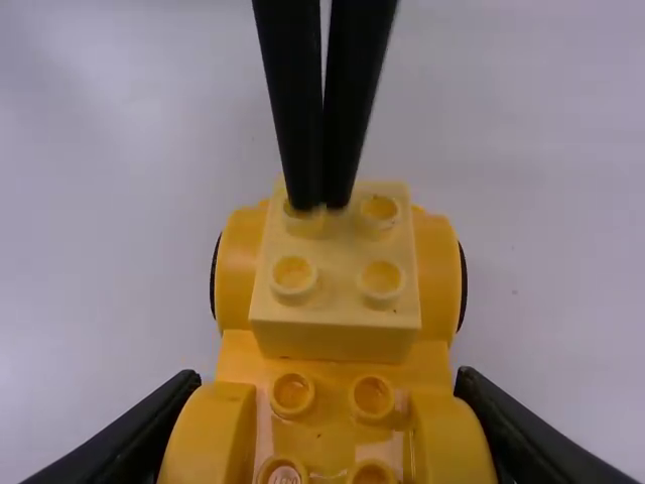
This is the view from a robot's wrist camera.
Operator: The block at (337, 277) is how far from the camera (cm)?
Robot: It's 7.7 cm away.
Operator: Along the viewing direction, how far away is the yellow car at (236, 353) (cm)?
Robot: Close to 8.8 cm.
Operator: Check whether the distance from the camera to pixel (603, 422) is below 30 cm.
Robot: Yes
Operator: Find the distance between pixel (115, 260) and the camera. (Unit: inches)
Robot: Close to 5.5 in.
